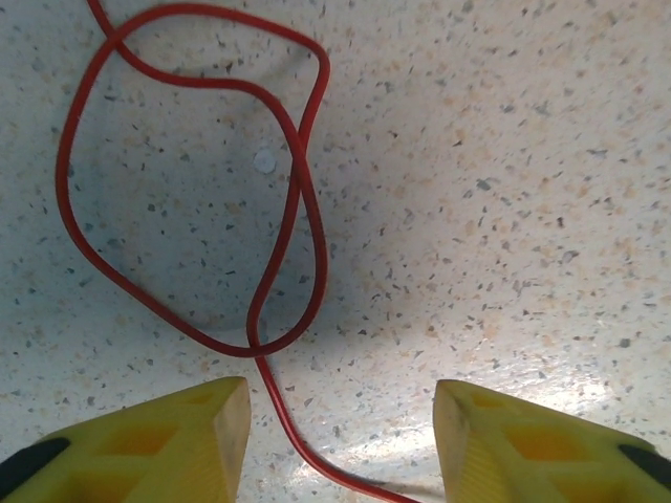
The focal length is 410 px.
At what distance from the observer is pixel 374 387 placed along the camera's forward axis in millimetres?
138

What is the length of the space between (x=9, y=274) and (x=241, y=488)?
4.16 inches

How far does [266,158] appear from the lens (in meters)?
0.133

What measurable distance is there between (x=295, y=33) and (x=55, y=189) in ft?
0.305

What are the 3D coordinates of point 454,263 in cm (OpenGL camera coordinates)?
(4.0, -0.4, -13.6)

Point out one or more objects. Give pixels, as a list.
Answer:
- thin red cable [296,178]

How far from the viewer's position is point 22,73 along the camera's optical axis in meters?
0.129

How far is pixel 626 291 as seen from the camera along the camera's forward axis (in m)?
0.138

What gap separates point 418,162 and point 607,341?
9.0 cm

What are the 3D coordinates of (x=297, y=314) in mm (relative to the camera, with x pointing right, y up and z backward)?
(-13, -21, -136)

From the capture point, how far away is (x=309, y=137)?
133mm

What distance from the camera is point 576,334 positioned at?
0.139 meters

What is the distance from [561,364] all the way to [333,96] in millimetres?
119

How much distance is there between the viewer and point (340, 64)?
0.132 metres

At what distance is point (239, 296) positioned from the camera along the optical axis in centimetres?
13.5
